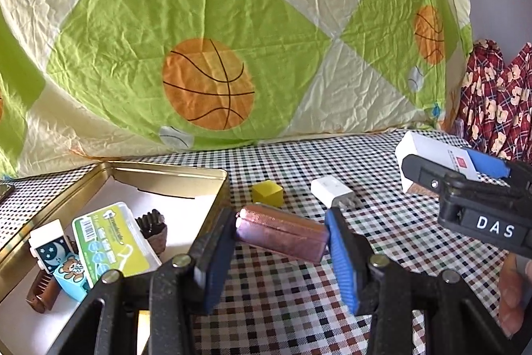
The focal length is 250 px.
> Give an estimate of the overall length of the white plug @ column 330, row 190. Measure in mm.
56 mm or so.
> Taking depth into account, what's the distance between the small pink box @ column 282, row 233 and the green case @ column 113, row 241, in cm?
Approximately 12.3 cm.
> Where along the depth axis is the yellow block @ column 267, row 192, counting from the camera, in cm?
The depth is 28.9 cm.
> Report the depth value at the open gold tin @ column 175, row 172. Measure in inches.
Around 11.3 in.
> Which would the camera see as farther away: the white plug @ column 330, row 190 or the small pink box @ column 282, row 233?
That would be the white plug.
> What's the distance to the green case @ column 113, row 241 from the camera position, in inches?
Depth: 5.2 in.
